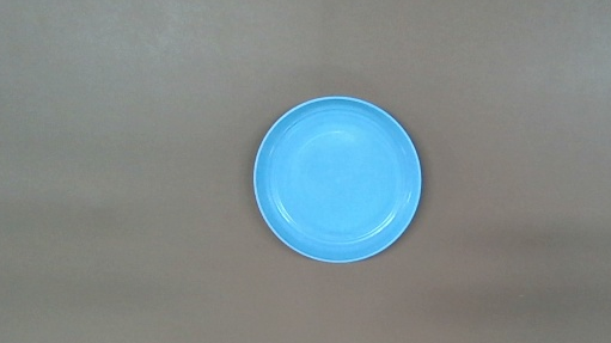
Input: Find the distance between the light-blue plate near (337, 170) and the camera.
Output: The depth is 56.2 centimetres.
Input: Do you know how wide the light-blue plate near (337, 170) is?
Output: roughly 19.8 centimetres
